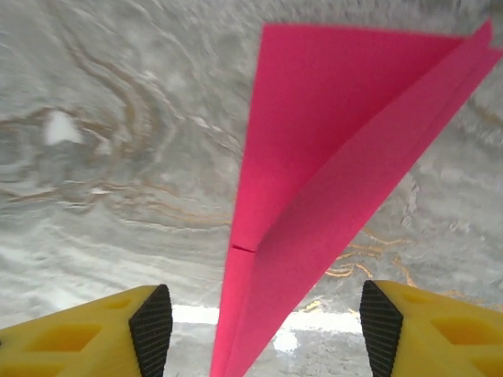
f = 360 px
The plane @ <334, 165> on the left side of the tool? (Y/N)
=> N
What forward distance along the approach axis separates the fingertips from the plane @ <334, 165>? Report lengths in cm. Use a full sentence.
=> The fingertips would come level with the plane @ <334, 165> after a forward move of 6.6 cm.
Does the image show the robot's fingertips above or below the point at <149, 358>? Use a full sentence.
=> In the image, the robot's fingertips are above the point at <149, 358>.
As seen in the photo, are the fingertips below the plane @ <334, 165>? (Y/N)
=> Y.
